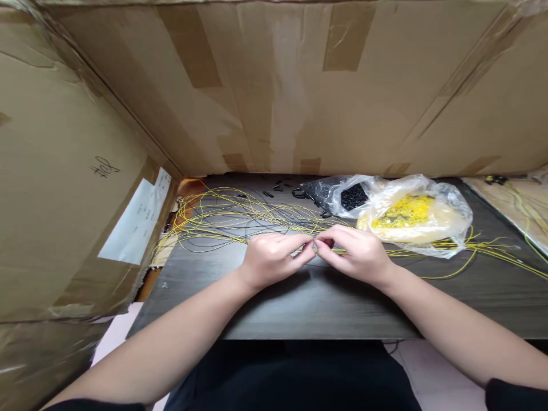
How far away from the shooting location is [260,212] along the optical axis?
450mm

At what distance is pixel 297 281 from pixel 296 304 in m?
0.044

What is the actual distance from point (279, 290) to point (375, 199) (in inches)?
12.77

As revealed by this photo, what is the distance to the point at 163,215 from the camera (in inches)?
18.11

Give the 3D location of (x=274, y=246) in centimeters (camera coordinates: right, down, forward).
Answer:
(0.1, 7.1, 23.7)

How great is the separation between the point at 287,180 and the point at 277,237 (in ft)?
1.058

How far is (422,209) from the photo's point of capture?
0.408 metres

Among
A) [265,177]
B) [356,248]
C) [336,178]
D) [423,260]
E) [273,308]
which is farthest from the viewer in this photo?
[265,177]

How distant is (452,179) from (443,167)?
6.1 cm

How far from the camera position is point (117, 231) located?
32.3cm

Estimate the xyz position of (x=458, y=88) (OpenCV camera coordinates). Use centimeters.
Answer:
(31.8, -26.7, 28.6)

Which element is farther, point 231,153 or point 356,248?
point 231,153

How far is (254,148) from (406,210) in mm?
436

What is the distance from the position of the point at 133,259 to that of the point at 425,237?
0.561m

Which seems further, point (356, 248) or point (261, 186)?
point (261, 186)

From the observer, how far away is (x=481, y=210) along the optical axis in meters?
0.421

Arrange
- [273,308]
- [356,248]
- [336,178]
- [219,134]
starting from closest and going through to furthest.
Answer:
[356,248], [273,308], [219,134], [336,178]

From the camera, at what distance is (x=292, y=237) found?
0.254 metres

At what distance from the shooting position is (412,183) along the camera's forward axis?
387 mm

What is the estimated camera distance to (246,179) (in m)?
0.556

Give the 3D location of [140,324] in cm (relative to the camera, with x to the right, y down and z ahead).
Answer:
(-21.1, 25.1, 30.2)

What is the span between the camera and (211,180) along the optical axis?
573mm

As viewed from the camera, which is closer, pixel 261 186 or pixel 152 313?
pixel 152 313
